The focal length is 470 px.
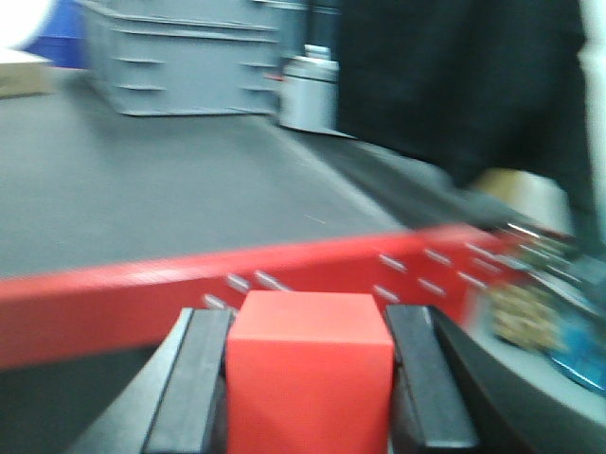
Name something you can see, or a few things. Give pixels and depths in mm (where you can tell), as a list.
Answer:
- table [142, 294]
- magnetic block [311, 374]: 92 mm

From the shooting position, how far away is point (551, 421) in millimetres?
66

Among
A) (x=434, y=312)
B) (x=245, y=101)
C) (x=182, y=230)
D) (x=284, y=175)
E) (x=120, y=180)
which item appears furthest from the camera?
(x=245, y=101)

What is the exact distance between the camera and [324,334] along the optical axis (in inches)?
3.64

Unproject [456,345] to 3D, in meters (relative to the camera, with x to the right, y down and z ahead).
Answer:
(0.029, 0.026, 0.090)

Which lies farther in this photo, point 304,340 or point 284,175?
point 284,175

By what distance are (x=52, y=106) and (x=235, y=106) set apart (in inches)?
16.75

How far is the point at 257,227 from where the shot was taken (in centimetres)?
69.7

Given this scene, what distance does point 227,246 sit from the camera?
64.4cm

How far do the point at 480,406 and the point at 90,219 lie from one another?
0.67 meters

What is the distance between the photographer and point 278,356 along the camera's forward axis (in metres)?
0.09

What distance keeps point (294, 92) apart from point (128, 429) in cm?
116.6

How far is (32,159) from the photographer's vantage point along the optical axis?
811mm

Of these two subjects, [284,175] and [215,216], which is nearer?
[215,216]

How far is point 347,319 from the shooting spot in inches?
3.96

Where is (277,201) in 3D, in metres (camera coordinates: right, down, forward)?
(-0.044, -0.016, 0.783)

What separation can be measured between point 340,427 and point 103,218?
0.64 metres

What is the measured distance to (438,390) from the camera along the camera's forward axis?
3.22 inches
